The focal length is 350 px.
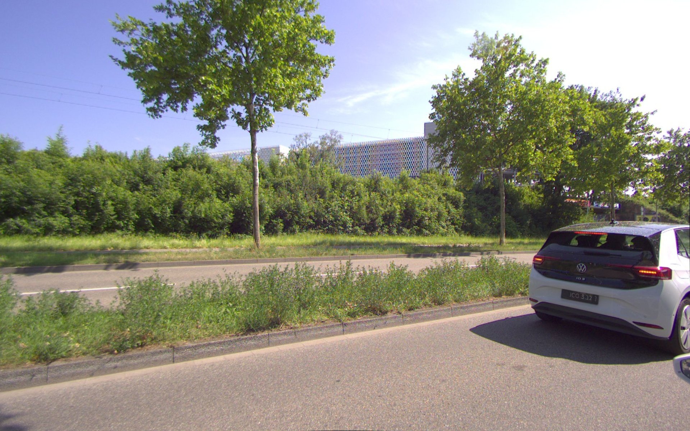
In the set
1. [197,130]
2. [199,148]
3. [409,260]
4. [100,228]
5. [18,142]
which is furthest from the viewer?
[199,148]

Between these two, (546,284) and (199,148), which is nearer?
(546,284)

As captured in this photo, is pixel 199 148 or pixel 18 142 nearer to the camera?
pixel 18 142

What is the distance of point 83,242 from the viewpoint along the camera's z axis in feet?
50.8

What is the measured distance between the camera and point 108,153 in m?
27.1

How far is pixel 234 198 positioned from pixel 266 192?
208 inches

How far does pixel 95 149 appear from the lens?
2658 centimetres

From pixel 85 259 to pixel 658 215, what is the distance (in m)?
86.8

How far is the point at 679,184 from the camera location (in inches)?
1565

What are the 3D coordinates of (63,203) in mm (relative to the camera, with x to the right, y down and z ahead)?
(-16189, -778, 20127)

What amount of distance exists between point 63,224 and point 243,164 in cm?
1268

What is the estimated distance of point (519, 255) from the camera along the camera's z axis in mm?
5117

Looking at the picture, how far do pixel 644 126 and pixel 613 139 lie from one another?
290 cm

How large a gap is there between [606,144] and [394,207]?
1650 centimetres

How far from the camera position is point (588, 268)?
164 inches

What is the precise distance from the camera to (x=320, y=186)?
31.3 metres

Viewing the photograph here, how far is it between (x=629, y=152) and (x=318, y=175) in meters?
24.7

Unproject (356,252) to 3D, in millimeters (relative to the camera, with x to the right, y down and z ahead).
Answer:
(352, 1341, 14242)

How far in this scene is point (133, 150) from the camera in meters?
24.4

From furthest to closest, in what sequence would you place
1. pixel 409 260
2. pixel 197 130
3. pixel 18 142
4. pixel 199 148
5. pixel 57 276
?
pixel 199 148 > pixel 18 142 > pixel 197 130 > pixel 409 260 > pixel 57 276

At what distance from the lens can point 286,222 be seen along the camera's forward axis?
26556mm

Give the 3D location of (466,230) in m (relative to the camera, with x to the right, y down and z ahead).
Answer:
(12.09, 1.25, 36.01)

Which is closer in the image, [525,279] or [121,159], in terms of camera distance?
[525,279]
